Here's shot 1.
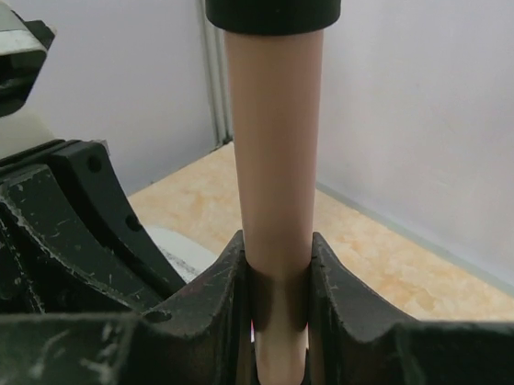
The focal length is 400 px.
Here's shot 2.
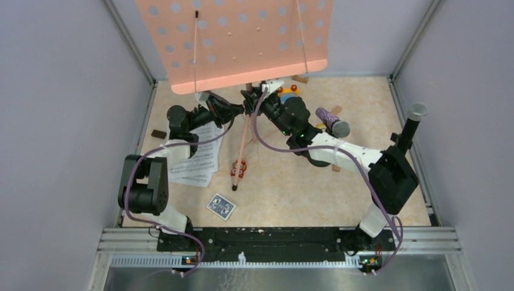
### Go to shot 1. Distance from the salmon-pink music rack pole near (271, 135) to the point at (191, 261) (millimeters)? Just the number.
498

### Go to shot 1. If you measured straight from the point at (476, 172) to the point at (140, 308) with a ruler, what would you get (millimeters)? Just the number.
464

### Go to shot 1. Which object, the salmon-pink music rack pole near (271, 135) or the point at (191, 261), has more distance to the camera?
point at (191, 261)

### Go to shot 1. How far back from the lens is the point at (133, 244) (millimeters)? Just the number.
187

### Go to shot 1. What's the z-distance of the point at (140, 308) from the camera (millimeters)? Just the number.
172

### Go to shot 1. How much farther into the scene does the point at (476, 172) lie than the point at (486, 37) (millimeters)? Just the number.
78

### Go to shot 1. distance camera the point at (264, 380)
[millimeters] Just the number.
149

